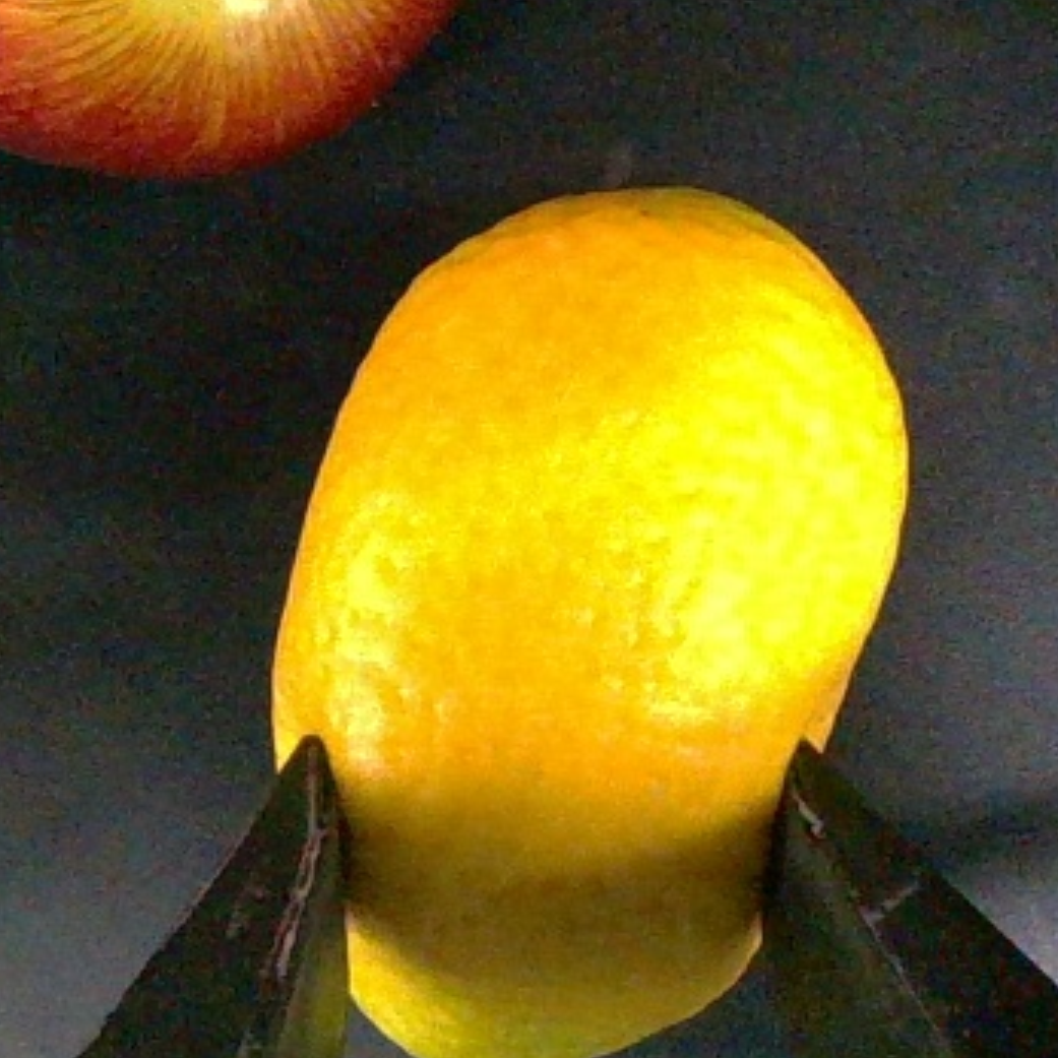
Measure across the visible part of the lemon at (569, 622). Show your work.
Physical size: about 7.5 cm
Endpoints: (414, 1056), (721, 198)
Apparent size = sqrt((721 - 414)^2 + (1056 - 198)^2) = 911 px
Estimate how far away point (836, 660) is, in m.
0.092
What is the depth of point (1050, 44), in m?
0.133
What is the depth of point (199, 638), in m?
0.154
